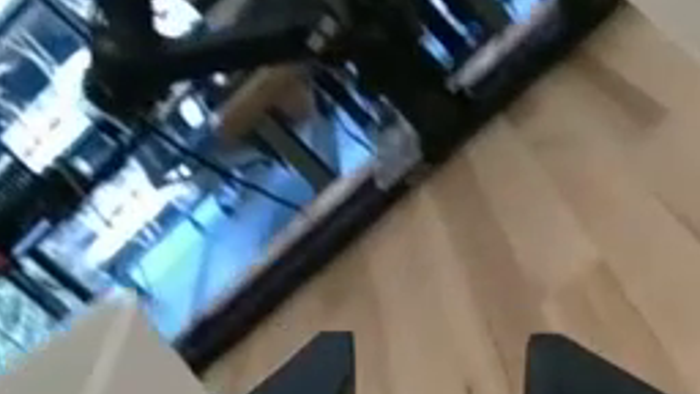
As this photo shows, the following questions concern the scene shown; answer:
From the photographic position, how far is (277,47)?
30.00 inches

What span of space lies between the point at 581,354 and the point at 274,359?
658 millimetres

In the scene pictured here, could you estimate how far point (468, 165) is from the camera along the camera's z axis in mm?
725

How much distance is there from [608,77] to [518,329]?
0.779 ft

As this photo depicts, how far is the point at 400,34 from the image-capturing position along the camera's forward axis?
0.730 metres

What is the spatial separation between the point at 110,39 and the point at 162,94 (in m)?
0.068

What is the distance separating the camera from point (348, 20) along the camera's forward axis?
635 mm

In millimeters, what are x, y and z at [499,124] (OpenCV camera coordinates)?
(125, -60, 742)

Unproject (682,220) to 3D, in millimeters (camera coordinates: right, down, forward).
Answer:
(172, 12, 455)

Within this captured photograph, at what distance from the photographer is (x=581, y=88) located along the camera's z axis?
2.189ft

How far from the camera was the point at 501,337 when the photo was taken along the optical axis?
1.656 ft

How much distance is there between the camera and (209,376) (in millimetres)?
838

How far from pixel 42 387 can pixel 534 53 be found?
23.34 inches

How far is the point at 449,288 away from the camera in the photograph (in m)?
0.594

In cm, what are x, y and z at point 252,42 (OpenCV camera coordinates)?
(-8.3, -13.3, 77.0)

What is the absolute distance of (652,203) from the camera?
0.488 metres
